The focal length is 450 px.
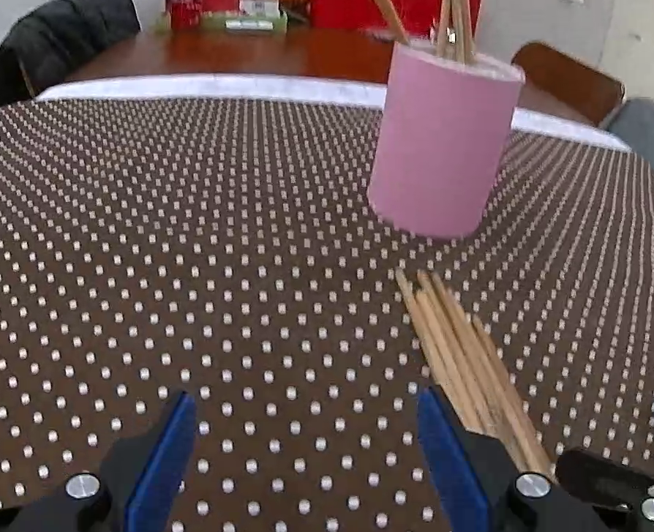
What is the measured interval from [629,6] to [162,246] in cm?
178.7

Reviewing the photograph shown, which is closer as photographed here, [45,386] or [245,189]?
[45,386]

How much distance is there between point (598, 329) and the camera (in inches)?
9.00

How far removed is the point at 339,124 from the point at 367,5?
0.726m

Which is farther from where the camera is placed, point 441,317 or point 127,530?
point 441,317

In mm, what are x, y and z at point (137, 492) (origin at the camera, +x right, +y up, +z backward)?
(-35, -42, -71)

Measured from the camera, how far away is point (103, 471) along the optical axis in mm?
74

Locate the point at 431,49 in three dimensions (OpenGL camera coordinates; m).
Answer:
(0.069, 0.140, -0.263)

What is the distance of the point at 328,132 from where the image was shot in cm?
39.0

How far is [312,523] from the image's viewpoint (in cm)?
13.1

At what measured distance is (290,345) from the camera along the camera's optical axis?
192 mm

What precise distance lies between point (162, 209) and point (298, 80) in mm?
318

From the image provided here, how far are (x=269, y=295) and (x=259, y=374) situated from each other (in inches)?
1.89

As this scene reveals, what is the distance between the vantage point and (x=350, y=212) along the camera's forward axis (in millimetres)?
287

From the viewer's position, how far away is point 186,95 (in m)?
0.434

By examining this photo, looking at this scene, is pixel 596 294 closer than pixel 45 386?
No

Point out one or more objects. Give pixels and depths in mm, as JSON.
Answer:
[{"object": "brown dotted tablecloth", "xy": [81, 306], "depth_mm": 190}, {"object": "wooden table", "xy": [242, 58], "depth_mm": 599}, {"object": "pink cylindrical holder", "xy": [440, 145], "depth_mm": 244}]

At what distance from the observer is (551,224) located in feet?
1.037
